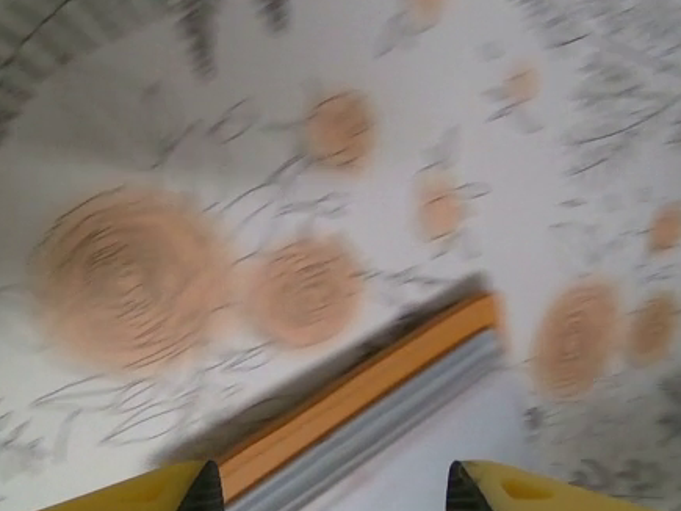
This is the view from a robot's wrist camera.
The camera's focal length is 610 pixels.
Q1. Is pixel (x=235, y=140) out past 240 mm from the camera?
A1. No.

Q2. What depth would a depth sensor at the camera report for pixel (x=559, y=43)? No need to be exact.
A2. 173 mm.

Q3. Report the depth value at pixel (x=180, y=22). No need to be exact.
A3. 120 mm.

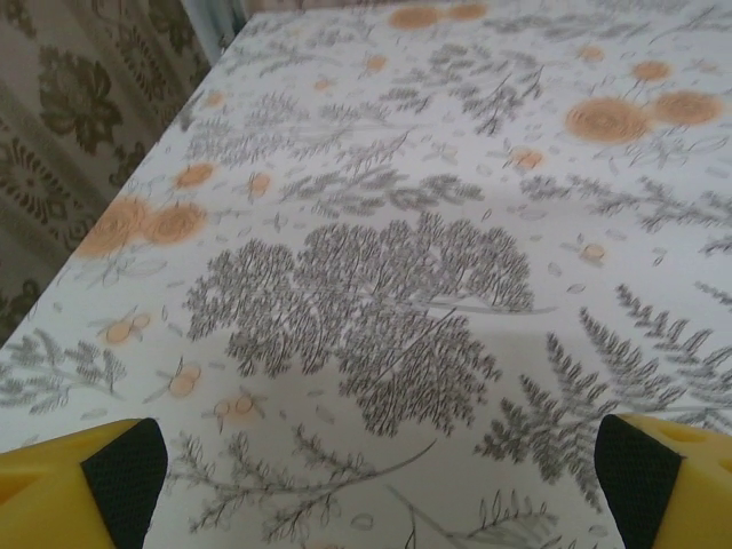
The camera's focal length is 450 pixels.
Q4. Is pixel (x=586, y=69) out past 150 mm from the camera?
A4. Yes.

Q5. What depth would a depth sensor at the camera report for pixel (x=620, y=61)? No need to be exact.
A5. 270 mm.

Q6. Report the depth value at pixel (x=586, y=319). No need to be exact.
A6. 174 mm.

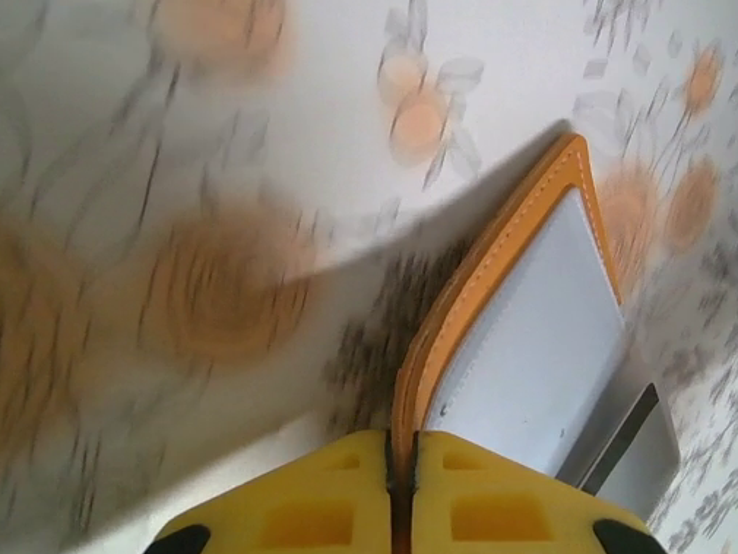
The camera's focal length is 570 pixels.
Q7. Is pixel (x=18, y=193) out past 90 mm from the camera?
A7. No.

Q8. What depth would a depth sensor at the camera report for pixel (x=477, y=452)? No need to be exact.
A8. 82 mm.

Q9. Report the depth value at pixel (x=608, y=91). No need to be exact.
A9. 130 mm.

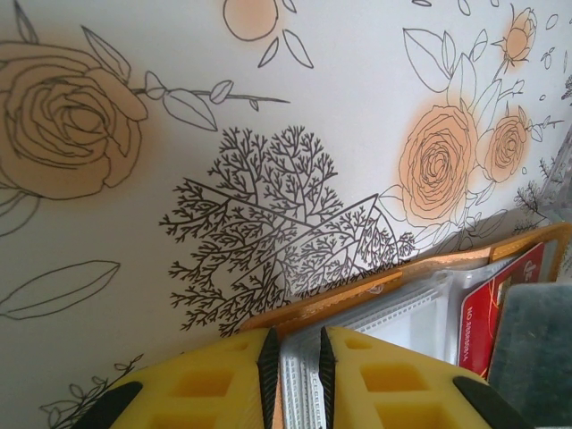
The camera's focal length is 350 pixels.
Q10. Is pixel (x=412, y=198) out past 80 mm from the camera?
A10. Yes.

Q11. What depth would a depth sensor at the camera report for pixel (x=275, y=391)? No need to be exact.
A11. 93 mm.

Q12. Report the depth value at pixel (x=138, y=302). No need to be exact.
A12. 74 mm.

